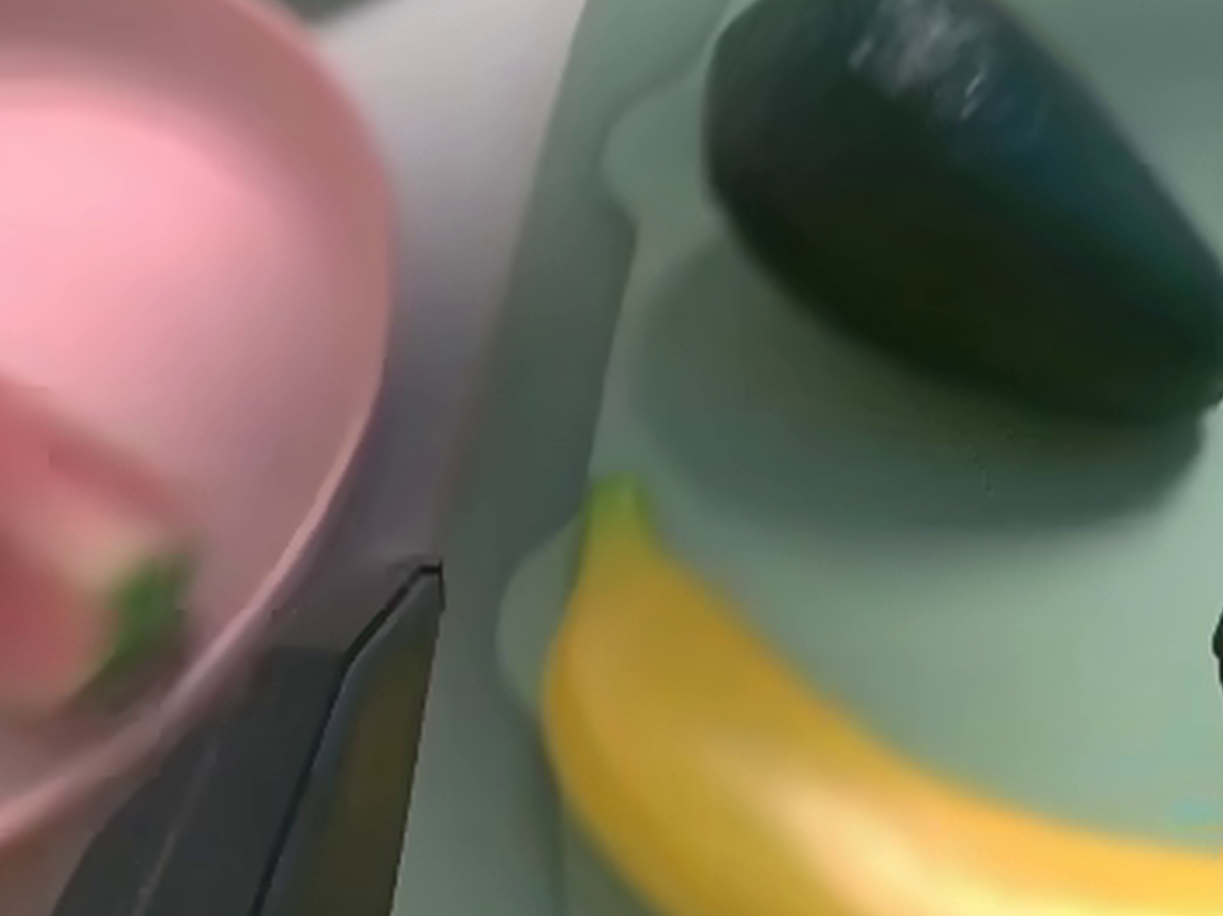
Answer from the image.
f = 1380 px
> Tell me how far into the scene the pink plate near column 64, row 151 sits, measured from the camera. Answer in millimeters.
In this image, the depth of the pink plate near column 64, row 151 is roughly 276 millimeters.
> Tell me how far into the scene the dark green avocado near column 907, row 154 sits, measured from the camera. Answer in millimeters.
In this image, the depth of the dark green avocado near column 907, row 154 is roughly 202 millimeters.
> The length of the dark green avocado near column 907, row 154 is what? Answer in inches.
The estimated length of the dark green avocado near column 907, row 154 is 3.6 inches.
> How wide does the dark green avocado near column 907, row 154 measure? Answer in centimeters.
To fit around the dark green avocado near column 907, row 154, the fingers should spread 5.1 centimeters.
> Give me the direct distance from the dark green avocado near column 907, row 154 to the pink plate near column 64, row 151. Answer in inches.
The distance separating the dark green avocado near column 907, row 154 and the pink plate near column 64, row 151 is roughly 7.0 inches.
